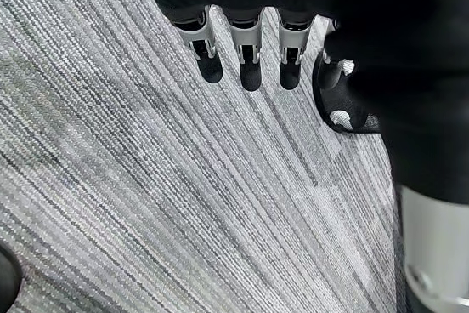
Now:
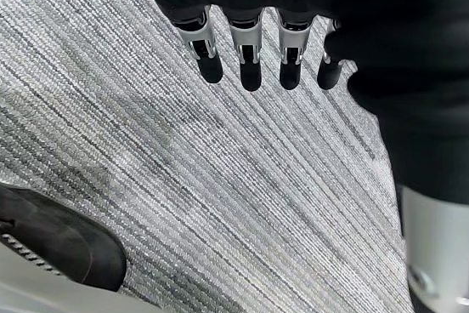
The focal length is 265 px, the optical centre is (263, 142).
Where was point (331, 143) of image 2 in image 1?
[276, 167]
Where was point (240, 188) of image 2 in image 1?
[167, 209]
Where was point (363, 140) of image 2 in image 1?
[308, 167]
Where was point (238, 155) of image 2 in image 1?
[171, 174]
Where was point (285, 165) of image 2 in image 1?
[223, 187]
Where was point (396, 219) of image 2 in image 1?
[329, 245]
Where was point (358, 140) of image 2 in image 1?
[304, 167]
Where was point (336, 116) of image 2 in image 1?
[285, 142]
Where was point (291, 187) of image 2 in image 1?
[225, 210]
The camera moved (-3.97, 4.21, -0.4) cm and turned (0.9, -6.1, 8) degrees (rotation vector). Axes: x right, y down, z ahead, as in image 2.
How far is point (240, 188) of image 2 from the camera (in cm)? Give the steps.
Match in image 1: (167, 209)
Lens distortion: small
Corrected for the turn = (167, 209) rotated by (-0.9, 6.1, -8) degrees = (208, 222)
Disparity in y = 222 - 188 = 34 px
Pixels from centre = 222 - 142 = 80 px
Depth = (focal length * move down - pixels from centre * move ahead) / disparity = (265 * 4.21 - 80 * (-0.4)) / 34 = (1115.65 - (-32)) / 34 = 1147.65 / 34 = 33.8 cm
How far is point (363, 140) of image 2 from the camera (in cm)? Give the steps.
Match in image 1: (308, 167)
Lens distortion: small
Corrected for the turn = (308, 167) rotated by (-0.9, 6.1, -8) degrees = (341, 163)
Disparity in y = 163 - 140 = 23 px
Pixels from centre = 163 - 142 = 21 px
Depth = (focal length * move down - pixels from centre * move ahead) / disparity = (265 * 4.21 - 21 * (-0.4)) / 23 = (1115.65 - (-8.4)) / 23 = 1124.05 / 23 = 48.9 cm
